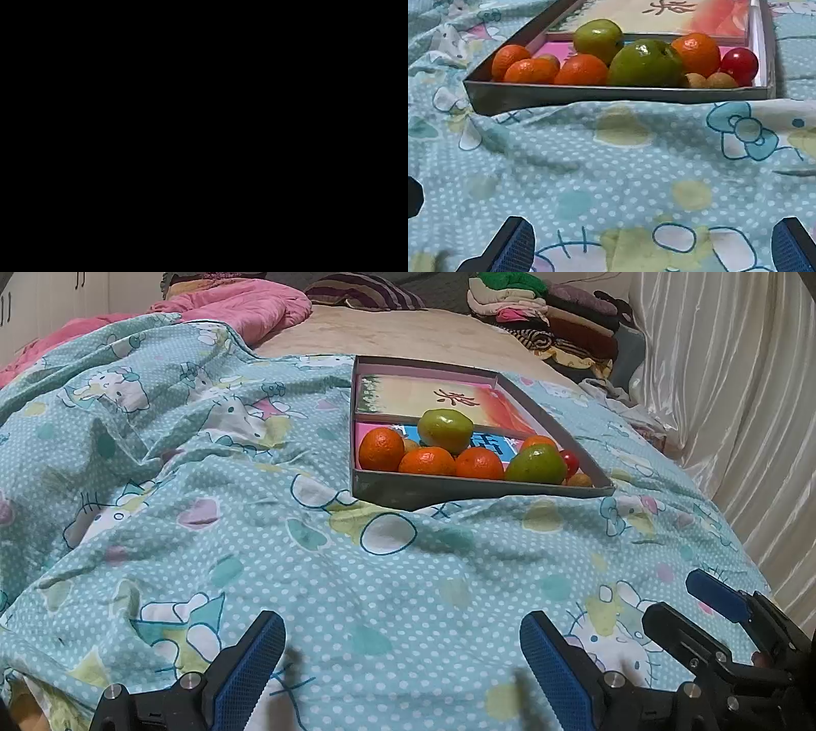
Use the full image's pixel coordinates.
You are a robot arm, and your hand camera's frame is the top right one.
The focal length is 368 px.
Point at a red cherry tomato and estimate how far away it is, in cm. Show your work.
Location: (739, 64)
Edges: (721, 61), (757, 71)
Size in the image = √((757 - 721)² + (71 - 61)²) = 37 px
Physical size ≈ 2.7 cm
Depth = focal length × physical size / size in the image = 368 × 2.7 / 37 = 26.9 cm
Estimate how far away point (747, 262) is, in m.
0.16
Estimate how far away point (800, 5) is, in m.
0.40
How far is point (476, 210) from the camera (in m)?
0.19
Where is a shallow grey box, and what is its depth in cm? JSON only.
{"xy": [616, 98], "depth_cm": 22.3}
